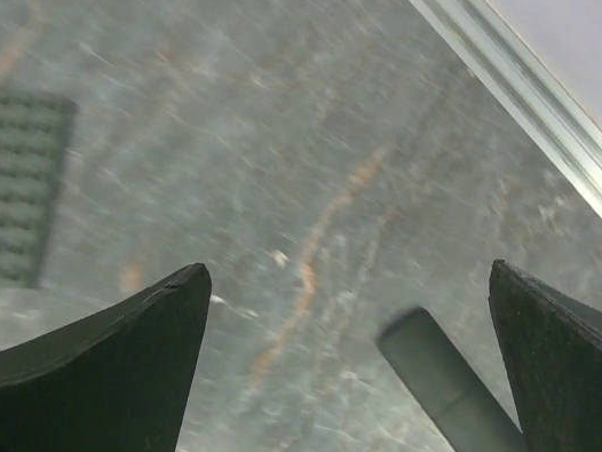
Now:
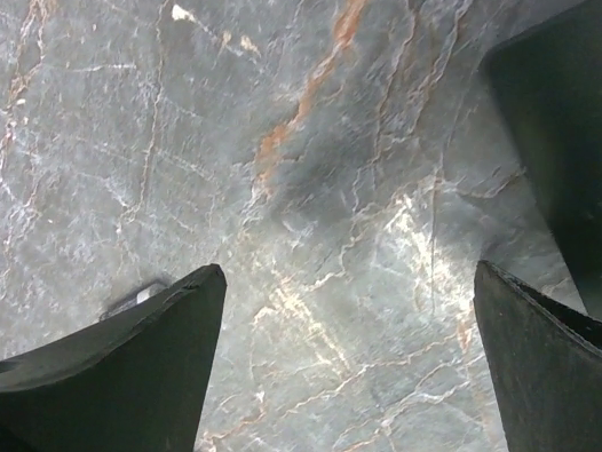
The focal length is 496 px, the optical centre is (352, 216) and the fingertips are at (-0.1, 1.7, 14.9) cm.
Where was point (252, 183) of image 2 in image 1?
[247, 386]
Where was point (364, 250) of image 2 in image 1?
[312, 418]
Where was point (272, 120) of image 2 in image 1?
[262, 349]
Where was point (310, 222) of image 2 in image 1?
[280, 406]
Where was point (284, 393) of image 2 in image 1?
out of view
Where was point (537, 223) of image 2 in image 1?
[398, 387]
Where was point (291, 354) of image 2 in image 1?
out of view
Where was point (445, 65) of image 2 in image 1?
[348, 319]
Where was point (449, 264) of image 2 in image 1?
[358, 418]
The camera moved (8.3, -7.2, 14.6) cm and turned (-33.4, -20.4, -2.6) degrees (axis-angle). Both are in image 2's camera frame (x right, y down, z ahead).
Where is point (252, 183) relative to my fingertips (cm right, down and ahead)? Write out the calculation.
Same point in image 1: (247, 386)
Lens distortion: small
Without the rotation = (247, 386) rotated by (33.4, 20.4, 2.6) degrees = (430, 84)
Shift in x = 430 - 252 = 178 px
Pixels from centre = 430 - 352 = 78 px
Depth = (focal length * move right - pixels from centre * move ahead) / shift = (496 * 8.3 - 78 * 14.6) / 178 = (4116.8 - 1138.8) / 178 = 2978 / 178 = 16.7 cm
Right of the camera = (x - centre x) * depth / focal length = (252 - 352) * 16.7 / 496 = -3.4 cm
Down from the camera = (y - centre y) * depth / focal length = (183 - 216) * 16.7 / 496 = -1.1 cm
From the fingertips = (right, down, depth) - fingertips = (-3.4, -1.1, 16.7) - (-0.1, 1.7, 14.9) = (-3.3, -2.8, 1.8) cm
Between the fingers? no
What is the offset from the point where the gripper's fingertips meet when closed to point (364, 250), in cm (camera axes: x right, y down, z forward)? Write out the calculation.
Same point in image 1: (312, 418)
Lens distortion: small
Without the rotation = (312, 418) rotated by (33.4, 20.4, 2.6) degrees = (492, 118)
Shift in y = 118 - 250 = -132 px
Pixels from centre = 118 - 216 = -98 px
Depth = (focal length * move down - pixels from centre * move ahead) / shift = (496 * (-7.2) - (-98) * 14.6) / (-132) = (-3571.2 - (-1430.8)) / (-132) = -2140.4 / (-132) = 16.2 cm
Right of the camera = (x - centre x) * depth / focal length = (364 - 352) * 16.2 / 496 = 0.4 cm
Down from the camera = (y - centre y) * depth / focal length = (250 - 216) * 16.2 / 496 = 1.1 cm
From the fingertips = (right, down, depth) - fingertips = (0.4, 1.1, 16.2) - (-0.1, 1.7, 14.9) = (0.5, -0.6, 1.3) cm
Between the fingers? maybe
